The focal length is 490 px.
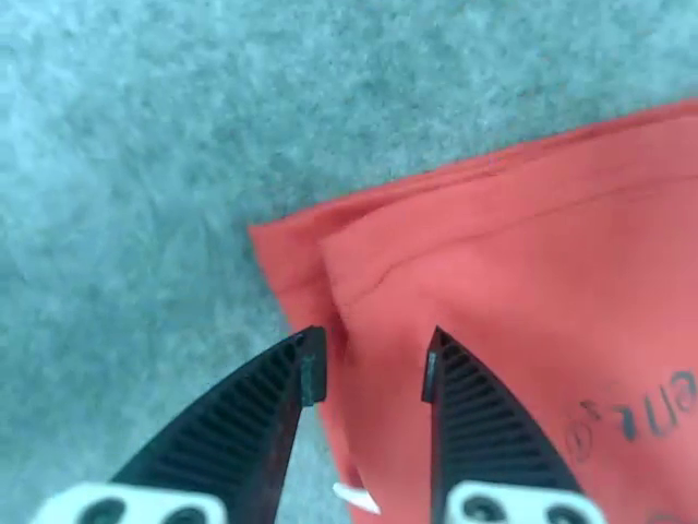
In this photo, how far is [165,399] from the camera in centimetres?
15.0

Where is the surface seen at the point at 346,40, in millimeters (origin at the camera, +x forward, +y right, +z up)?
(123, -3, 55)

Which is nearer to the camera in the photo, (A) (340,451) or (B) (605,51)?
(B) (605,51)

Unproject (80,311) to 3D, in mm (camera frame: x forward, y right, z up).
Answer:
(139, -79, -14)

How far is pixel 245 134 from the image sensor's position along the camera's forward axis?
0.128m

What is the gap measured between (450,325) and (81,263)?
0.339ft

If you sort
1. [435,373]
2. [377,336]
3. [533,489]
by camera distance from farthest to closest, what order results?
[377,336], [435,373], [533,489]

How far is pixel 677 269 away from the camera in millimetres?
137

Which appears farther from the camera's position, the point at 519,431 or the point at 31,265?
the point at 31,265

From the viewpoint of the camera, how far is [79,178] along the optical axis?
0.421ft

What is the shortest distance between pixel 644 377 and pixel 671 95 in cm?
7.9

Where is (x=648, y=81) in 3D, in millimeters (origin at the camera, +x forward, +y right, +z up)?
(131, 77, 48)

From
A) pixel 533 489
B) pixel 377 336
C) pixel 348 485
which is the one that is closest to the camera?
pixel 533 489

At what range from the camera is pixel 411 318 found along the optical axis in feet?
0.442

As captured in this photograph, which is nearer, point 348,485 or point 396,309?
point 396,309

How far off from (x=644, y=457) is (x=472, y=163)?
104 mm

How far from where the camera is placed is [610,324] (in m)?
0.139

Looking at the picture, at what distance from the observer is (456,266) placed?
0.433 ft

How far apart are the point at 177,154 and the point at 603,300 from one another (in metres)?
0.122

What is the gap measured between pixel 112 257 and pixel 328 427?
0.258ft

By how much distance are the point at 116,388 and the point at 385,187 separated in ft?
0.327

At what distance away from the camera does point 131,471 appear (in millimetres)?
79

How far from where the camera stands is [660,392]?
0.475ft
